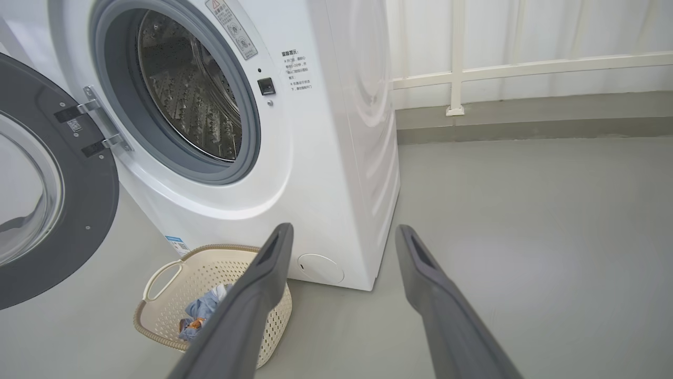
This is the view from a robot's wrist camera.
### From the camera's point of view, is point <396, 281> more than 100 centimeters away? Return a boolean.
False

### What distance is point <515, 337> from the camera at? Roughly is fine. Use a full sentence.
In camera coordinates, point <515, 337> has a depth of 44 centimeters.

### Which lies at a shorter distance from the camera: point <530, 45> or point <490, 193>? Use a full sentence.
Of point <530, 45> and point <490, 193>, the lower depth value goes to point <490, 193>.

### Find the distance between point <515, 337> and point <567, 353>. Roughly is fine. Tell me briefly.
Straight-line distance, point <515, 337> to point <567, 353>: 7 centimeters.

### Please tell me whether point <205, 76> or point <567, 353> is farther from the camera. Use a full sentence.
Seen from the camera, of point <205, 76> and point <567, 353> the further one is point <205, 76>.

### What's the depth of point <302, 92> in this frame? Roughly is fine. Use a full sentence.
Point <302, 92> appears at a camera distance of 33 centimeters.

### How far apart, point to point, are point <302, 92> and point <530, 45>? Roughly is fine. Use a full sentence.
From point <302, 92> to point <530, 45> it is 103 centimeters.

